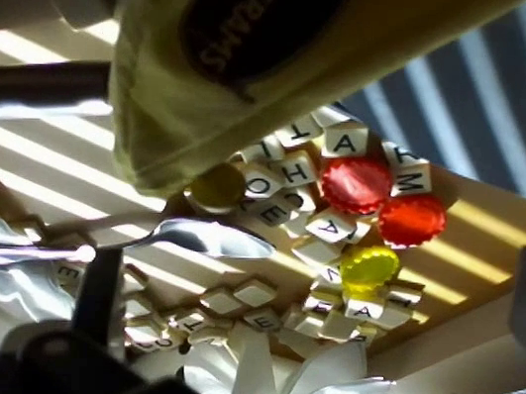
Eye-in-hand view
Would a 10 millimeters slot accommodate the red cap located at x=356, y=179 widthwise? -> no
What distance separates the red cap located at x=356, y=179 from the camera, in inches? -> approx. 12.9 inches
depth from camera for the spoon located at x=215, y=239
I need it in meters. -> approx. 0.368 meters
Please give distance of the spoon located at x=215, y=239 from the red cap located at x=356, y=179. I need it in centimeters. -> approx. 8.0 centimeters
